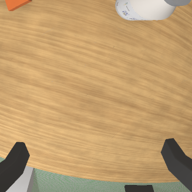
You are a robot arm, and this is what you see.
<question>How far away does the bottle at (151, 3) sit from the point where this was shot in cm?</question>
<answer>13.0</answer>
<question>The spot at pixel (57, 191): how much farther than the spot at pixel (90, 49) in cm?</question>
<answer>161.0</answer>
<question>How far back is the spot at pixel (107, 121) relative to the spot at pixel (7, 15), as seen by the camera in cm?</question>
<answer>13.6</answer>
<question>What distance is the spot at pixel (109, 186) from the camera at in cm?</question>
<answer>185.2</answer>
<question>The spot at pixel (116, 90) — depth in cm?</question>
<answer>33.8</answer>
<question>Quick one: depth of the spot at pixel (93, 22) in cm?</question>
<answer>26.6</answer>
